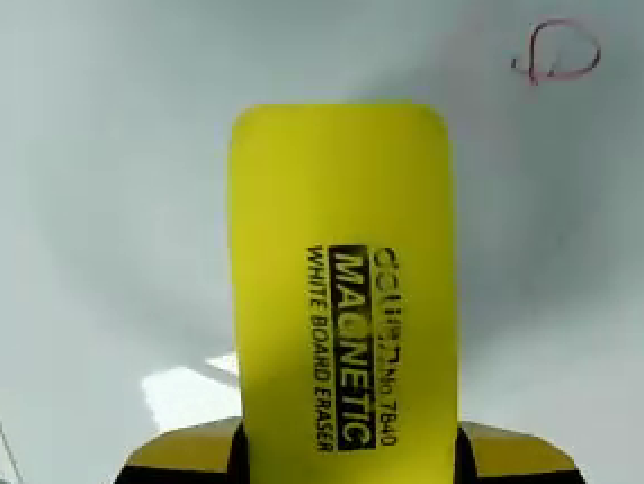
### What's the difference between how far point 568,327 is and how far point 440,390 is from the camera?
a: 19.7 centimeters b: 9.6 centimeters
b

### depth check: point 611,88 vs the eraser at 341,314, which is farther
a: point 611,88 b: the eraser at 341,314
a

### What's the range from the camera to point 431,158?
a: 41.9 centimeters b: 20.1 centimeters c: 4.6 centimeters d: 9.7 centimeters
d

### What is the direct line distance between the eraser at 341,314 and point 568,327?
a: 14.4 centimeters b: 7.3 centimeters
a

